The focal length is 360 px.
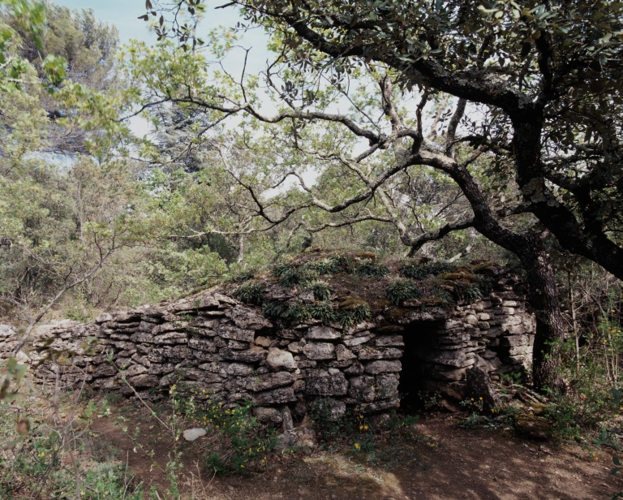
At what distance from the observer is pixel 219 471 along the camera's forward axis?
14.8 feet

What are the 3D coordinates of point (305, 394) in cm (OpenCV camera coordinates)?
(-10, 231, 575)

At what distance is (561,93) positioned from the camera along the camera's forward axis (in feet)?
11.2

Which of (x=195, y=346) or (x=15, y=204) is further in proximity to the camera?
(x=15, y=204)

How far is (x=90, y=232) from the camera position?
29.0ft

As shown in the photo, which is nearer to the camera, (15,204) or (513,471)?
(513,471)

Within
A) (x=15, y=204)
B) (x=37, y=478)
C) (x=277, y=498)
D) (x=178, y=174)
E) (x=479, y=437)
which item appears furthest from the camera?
(x=178, y=174)

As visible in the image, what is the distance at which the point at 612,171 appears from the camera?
10.1 ft

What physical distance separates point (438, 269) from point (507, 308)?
60.8 inches

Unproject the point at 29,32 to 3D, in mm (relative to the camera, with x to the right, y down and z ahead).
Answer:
(-1869, -1444, 2389)

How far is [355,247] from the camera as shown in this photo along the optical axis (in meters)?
15.7

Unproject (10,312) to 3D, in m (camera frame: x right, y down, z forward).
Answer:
(-10.32, 2.13, 12.37)

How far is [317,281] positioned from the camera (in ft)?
21.6

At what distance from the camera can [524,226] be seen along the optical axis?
824cm

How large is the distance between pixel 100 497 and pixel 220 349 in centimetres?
308

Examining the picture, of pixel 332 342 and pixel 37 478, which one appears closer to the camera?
pixel 37 478

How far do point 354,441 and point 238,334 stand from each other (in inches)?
96.2

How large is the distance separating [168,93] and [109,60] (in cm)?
1873

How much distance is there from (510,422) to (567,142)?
4299mm

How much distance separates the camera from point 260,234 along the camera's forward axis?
1188cm

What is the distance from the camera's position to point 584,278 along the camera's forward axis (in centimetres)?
679

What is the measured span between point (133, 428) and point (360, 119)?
10.0m

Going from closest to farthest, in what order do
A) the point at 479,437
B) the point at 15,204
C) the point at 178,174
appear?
the point at 479,437 → the point at 15,204 → the point at 178,174
